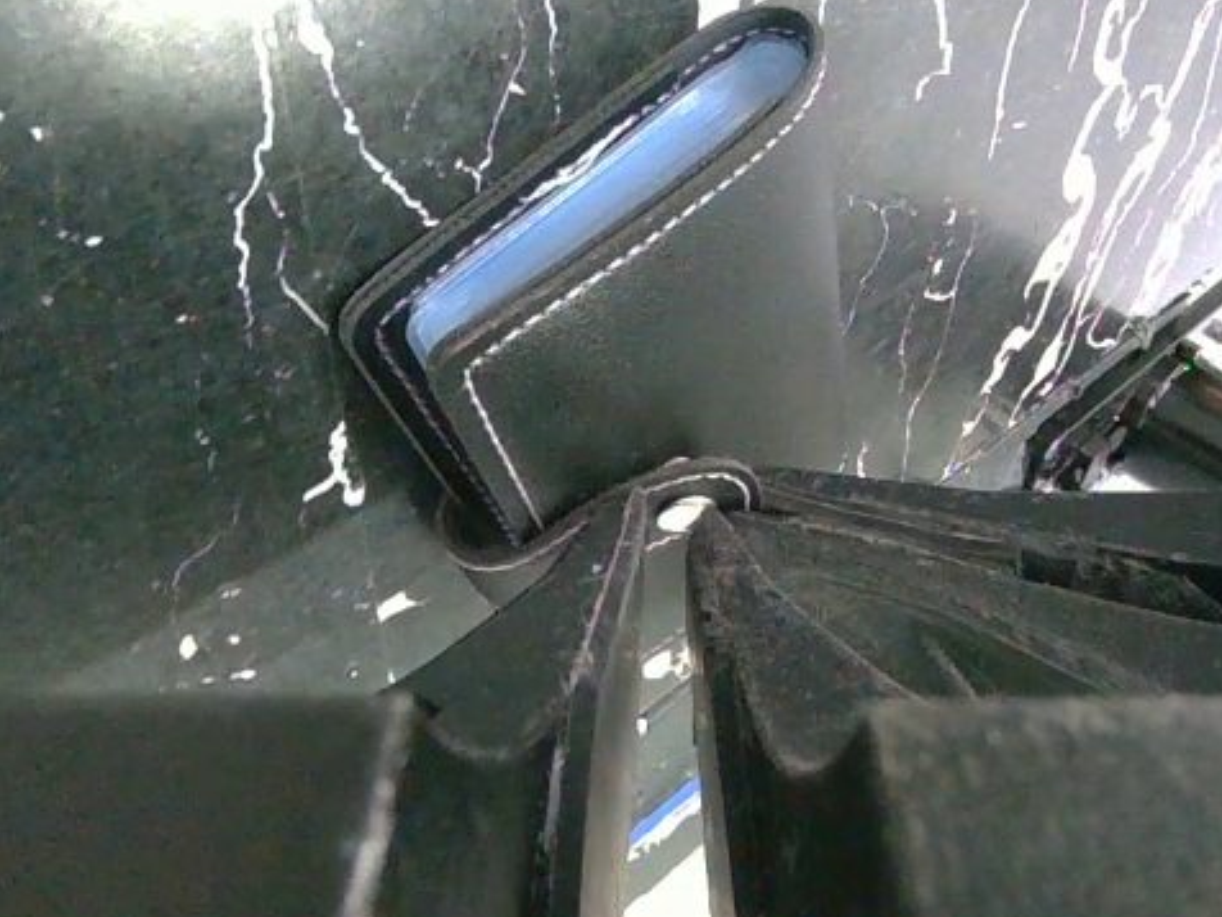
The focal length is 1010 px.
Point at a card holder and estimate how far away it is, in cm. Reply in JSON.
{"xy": [627, 309], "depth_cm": 12.7}
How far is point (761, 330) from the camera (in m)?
0.148
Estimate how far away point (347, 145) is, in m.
0.112
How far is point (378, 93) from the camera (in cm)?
11.2
